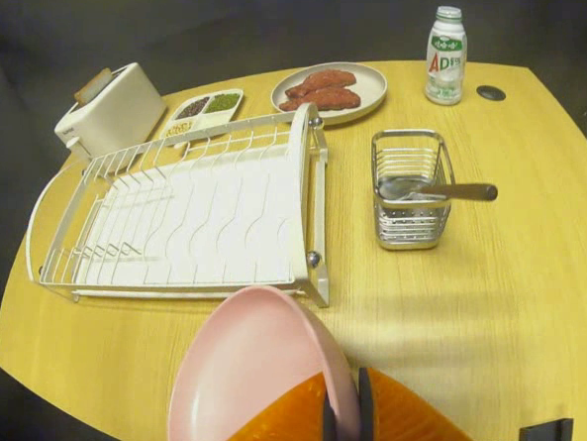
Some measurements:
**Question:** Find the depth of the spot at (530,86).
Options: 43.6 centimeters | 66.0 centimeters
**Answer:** 43.6 centimeters

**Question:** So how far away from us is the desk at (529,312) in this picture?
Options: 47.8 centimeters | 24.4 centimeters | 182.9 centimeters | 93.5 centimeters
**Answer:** 24.4 centimeters

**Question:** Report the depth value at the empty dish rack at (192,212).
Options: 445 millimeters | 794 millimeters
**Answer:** 445 millimeters

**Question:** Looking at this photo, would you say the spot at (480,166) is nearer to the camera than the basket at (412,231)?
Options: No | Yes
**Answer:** No

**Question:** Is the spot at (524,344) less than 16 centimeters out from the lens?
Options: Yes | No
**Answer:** No

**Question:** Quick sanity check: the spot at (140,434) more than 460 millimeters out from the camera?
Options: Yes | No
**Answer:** No

